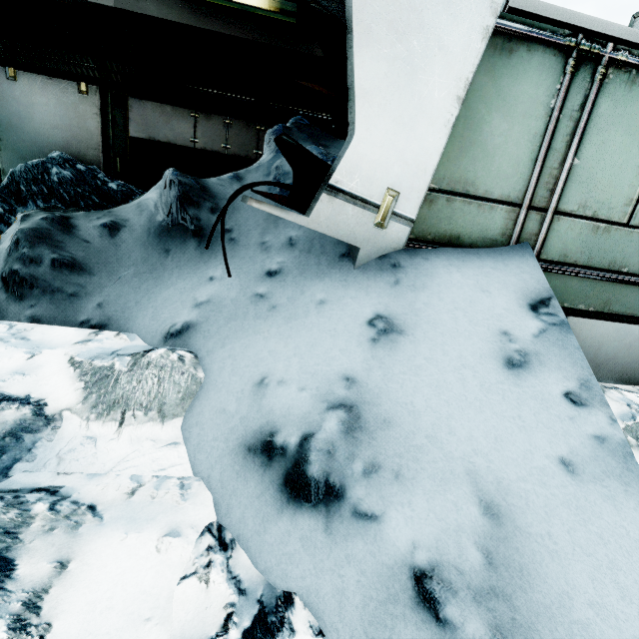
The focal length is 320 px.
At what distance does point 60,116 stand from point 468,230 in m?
6.44

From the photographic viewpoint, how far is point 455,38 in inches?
77.8

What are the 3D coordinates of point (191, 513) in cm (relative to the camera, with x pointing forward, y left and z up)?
(137, 55, -83)

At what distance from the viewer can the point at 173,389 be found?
6.23 ft

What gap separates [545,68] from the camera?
2137 mm

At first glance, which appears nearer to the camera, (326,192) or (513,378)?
(513,378)

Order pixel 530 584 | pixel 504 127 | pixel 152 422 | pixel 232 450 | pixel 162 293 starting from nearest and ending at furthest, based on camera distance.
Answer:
pixel 530 584 → pixel 232 450 → pixel 152 422 → pixel 504 127 → pixel 162 293

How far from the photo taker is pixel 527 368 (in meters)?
1.64

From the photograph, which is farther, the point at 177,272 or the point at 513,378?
the point at 177,272

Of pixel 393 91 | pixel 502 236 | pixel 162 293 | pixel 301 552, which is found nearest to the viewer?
pixel 301 552

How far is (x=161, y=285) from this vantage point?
2.84 m

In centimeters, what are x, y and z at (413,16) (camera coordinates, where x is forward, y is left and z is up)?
(185, -55, 175)

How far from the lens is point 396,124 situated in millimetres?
2053

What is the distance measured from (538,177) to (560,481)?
2.13 meters

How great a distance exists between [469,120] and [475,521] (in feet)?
7.82

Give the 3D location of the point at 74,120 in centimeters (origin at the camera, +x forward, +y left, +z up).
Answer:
(514, 394, 320)

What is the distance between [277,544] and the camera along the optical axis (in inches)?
49.4

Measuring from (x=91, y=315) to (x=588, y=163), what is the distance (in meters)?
4.06

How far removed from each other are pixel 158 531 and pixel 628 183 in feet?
12.3

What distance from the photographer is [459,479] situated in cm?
127

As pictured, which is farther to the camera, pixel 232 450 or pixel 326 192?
pixel 326 192

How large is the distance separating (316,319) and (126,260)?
2170 millimetres

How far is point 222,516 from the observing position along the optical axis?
1394 millimetres
